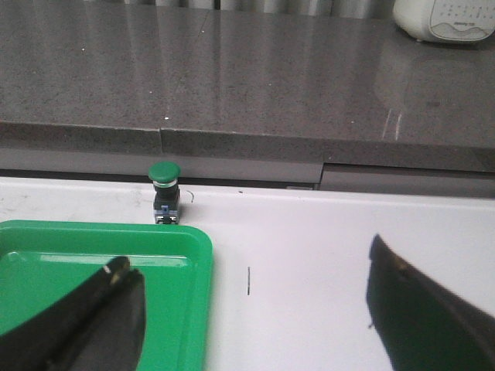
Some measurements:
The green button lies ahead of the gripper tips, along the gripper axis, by 0.331 meters.
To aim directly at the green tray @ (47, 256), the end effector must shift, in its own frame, down.
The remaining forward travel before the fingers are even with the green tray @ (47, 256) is 0.277 meters.
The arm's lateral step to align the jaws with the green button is 0.101 meters left.
